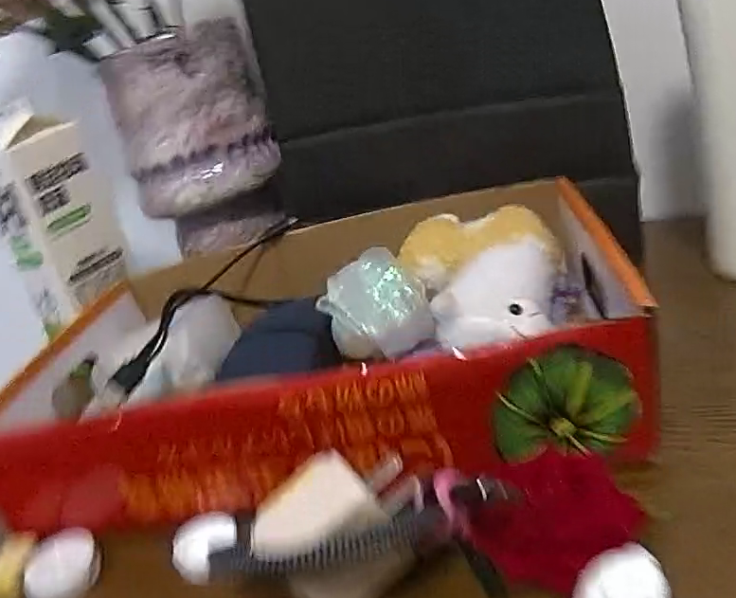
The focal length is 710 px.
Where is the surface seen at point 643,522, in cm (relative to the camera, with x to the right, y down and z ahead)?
(10.4, 7.9, 24.0)

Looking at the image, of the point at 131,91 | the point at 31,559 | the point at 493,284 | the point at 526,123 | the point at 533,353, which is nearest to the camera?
the point at 533,353

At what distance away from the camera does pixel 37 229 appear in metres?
0.49

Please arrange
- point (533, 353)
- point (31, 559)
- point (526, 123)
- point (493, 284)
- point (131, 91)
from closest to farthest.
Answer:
point (533, 353) → point (31, 559) → point (493, 284) → point (526, 123) → point (131, 91)

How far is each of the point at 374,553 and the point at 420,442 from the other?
70mm

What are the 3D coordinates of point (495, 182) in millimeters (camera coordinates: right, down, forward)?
(89, -83, 485)

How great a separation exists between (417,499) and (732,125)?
0.31 metres

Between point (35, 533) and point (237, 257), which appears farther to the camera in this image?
point (237, 257)

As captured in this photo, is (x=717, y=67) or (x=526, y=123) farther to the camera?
(x=526, y=123)

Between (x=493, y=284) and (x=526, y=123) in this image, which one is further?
(x=526, y=123)

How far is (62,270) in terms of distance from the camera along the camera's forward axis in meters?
0.50

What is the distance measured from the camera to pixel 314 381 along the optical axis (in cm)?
26.4

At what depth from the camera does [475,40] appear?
0.45m

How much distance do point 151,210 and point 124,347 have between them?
0.15m

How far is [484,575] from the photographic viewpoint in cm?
23.0

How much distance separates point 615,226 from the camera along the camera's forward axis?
0.47 metres

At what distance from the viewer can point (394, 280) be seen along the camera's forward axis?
1.282ft

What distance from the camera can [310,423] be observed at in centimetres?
27.1

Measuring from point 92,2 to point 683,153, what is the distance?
19.01 inches

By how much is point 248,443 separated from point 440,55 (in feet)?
1.01

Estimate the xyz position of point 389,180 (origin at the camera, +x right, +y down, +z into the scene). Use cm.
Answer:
(1.6, -8.6, 50.7)

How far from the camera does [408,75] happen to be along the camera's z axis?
47.5cm

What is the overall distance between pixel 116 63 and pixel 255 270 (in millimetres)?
203
